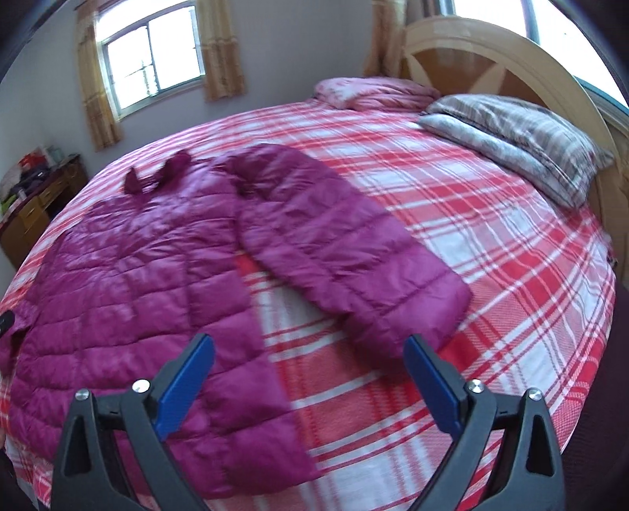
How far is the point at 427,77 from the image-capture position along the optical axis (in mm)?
823

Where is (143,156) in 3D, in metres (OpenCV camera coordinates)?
(-0.752, -0.513, 0.830)

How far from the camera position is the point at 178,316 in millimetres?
190

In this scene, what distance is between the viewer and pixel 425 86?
2.701 ft

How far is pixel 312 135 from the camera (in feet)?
1.860

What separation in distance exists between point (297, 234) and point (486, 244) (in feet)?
0.744

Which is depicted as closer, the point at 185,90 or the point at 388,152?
the point at 388,152

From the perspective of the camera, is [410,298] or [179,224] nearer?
[410,298]

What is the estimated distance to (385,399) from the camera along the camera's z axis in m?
0.151

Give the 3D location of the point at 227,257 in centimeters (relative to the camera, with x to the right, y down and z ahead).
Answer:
(-8.1, -1.1, 23.4)

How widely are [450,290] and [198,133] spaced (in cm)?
114.8

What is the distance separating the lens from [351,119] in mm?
685

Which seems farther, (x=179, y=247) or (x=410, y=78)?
(x=410, y=78)

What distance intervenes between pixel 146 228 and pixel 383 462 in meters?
0.384

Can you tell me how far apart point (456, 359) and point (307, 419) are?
0.401 ft

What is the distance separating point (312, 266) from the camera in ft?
0.697

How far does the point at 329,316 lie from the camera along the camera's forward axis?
196mm

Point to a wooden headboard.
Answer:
(491, 59)
